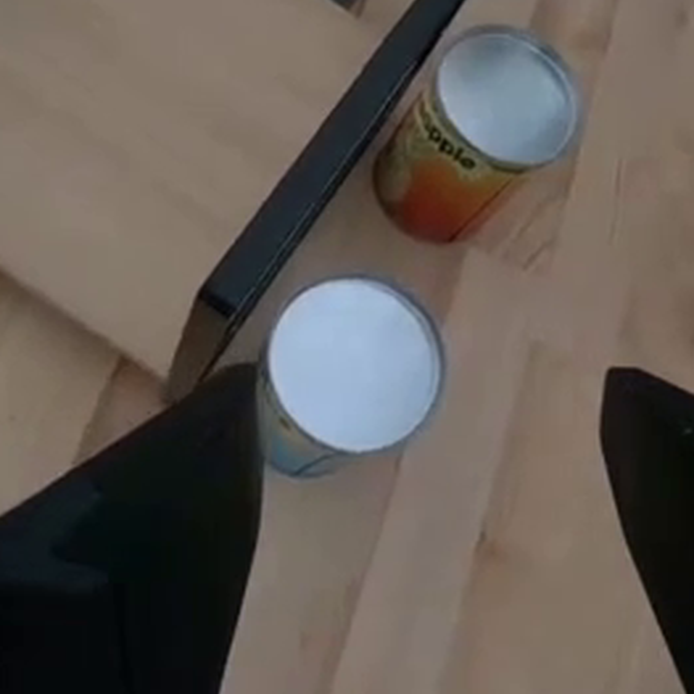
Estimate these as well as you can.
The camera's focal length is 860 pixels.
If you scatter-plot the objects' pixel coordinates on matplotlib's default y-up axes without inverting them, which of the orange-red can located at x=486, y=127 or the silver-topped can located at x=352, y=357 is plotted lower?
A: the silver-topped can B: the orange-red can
B: the orange-red can
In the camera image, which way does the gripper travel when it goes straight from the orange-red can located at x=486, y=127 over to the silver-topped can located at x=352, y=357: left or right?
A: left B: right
A: left
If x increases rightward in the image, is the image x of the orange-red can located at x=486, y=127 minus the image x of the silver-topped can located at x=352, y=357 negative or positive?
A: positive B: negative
A: positive
